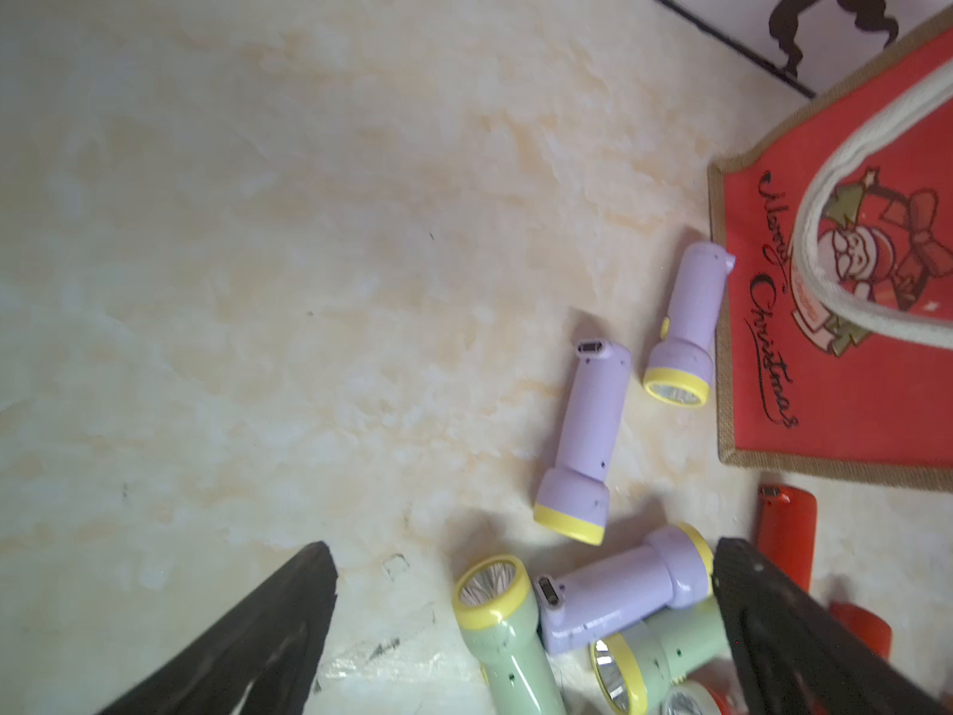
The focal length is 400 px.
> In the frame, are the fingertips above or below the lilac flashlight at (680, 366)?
Below.
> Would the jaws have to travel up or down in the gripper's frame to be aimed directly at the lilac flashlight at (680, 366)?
down
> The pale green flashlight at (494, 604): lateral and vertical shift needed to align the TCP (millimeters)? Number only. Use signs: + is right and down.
(-14, 125)
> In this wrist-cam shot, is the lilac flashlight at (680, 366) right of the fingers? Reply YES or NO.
YES.
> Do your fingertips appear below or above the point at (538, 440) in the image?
Below.
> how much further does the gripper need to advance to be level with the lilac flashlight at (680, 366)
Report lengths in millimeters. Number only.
179
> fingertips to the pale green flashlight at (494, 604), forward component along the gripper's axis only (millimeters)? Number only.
69
